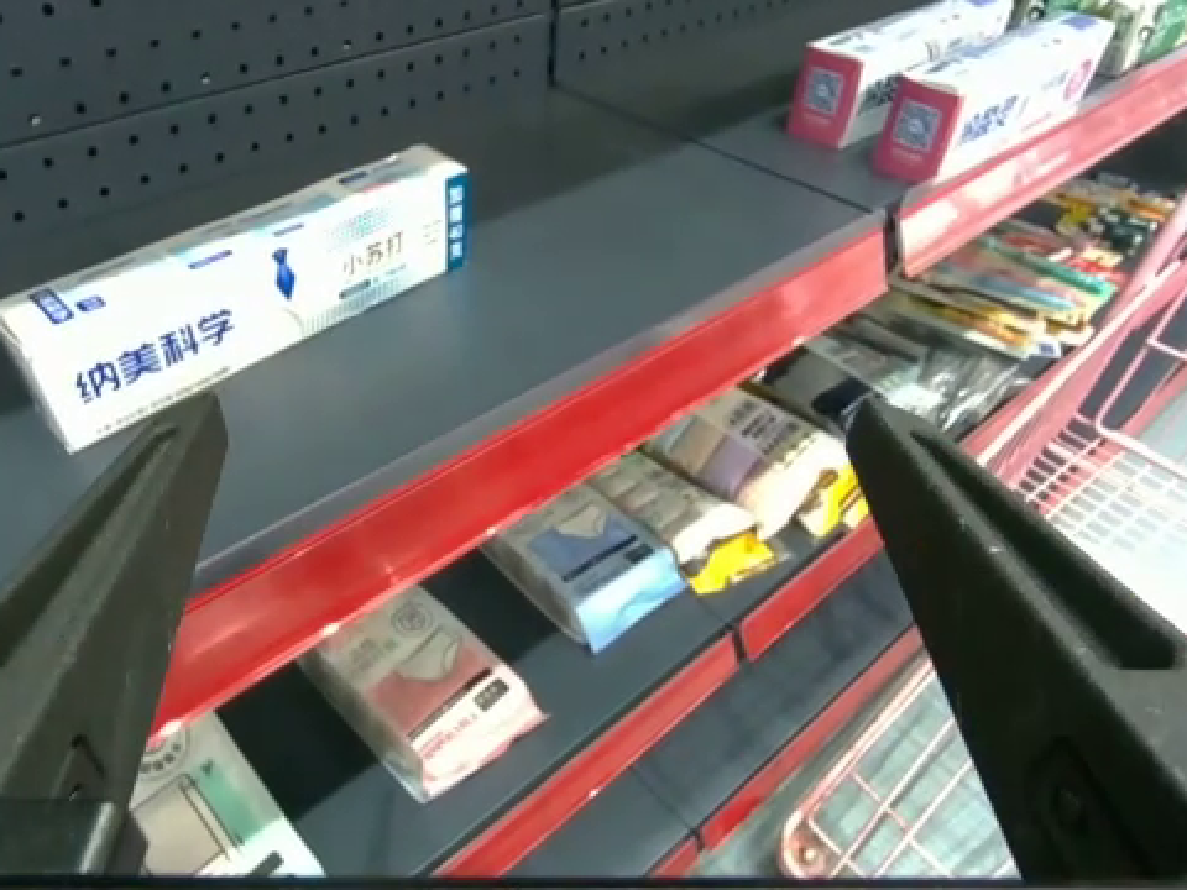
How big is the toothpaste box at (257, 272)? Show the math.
Actual span ≈ 20.2 cm
Endpoints: (28, 380), (465, 176)
Span in the image = √((465 − 28)² + (380 − 176)²) = 482 px
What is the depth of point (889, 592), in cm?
117.6
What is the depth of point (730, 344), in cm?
38.4
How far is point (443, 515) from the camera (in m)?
0.31
